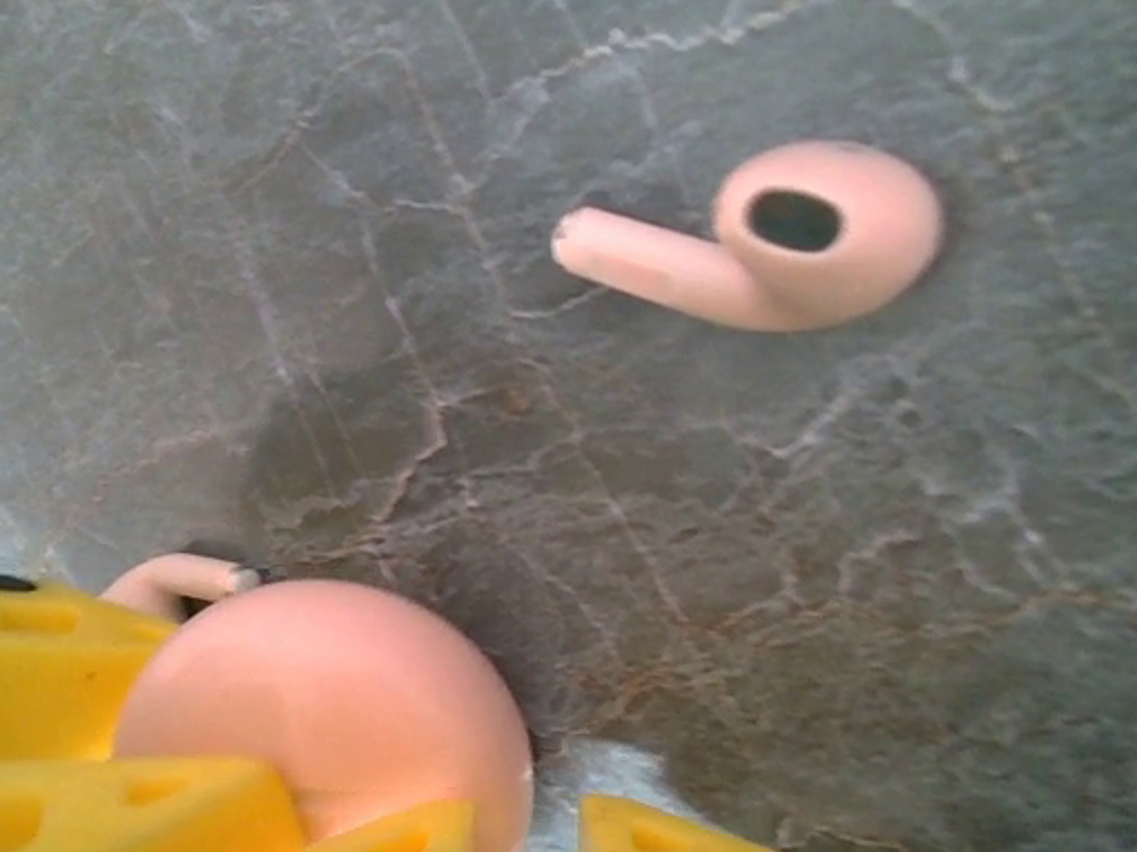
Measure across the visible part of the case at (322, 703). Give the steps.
Physical size ≈ 4.5 cm
Opposite edges: (172, 636), (528, 795)
Apparent size = sqrt((528 - 172)^2 + (795 - 636)^2) = 390 px
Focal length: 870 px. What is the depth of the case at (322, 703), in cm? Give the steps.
Depth = focal length * physical size / apparent size = 870 * 4.5 / 390 = 10.0 cm
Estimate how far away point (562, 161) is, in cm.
8.2
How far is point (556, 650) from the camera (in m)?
0.101
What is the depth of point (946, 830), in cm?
8.1
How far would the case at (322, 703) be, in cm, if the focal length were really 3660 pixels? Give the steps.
Depth = focal length * physical size / apparent size = 3660 * 4.5 / 390 = 42.2 cm
